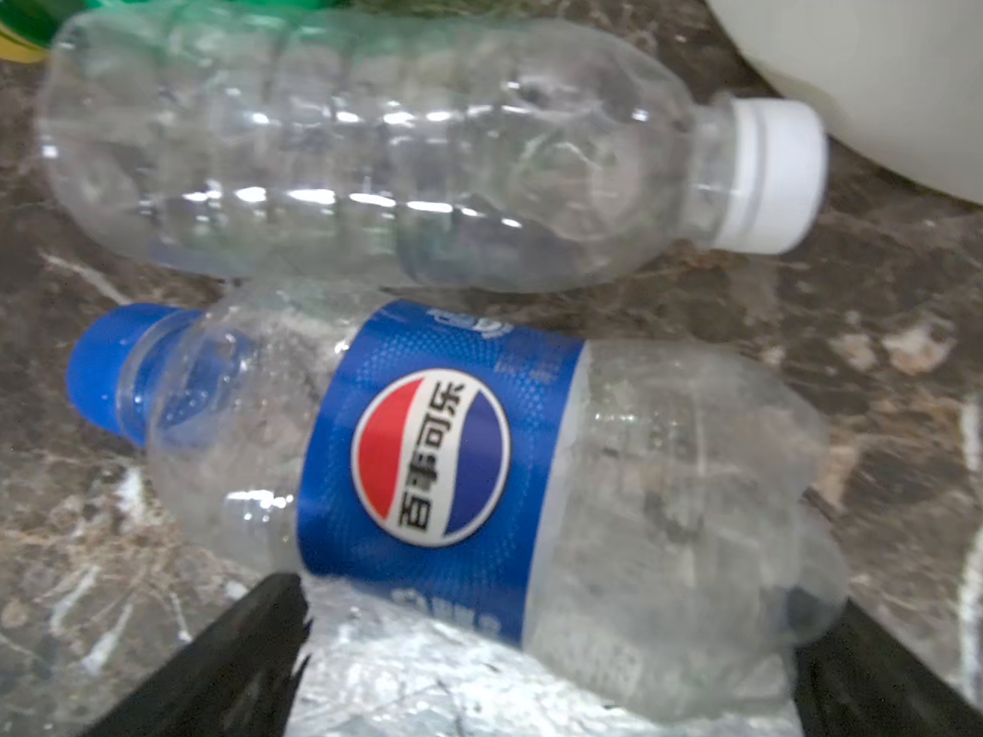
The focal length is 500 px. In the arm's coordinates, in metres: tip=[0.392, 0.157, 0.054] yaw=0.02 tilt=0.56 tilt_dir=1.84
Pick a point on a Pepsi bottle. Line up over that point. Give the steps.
Pepsi bottle: pixel (549, 488)
Where the gripper would land: (536, 598)
Error right in the picture ≈ 0.005 m
Error up in the picture ≈ 0.023 m
Picture right, in the arm's axes = (cos(yaw), sin(yaw)) = (cos(0.02), sin(0.02)) = (1.000, 0.020)
Picture up, in the arm's axes = (-sin(yaw), cos(yaw)) = (-0.020, 1.000)
Move = error right · picture right + error up · picture up = 0.005 · (1.000, 0.020) + 0.023 · (-0.020, 1.000) = (0.005, 0.023) m
Goal = tip + move = (0.392, 0.157) + (0.005, 0.023) = (0.397, 0.180) m
Distance to move = √(0.005² + 0.023²) = 0.024 m
Lined up before moving (within 0.02 m)? 0.024 ≥ 0.02, so no
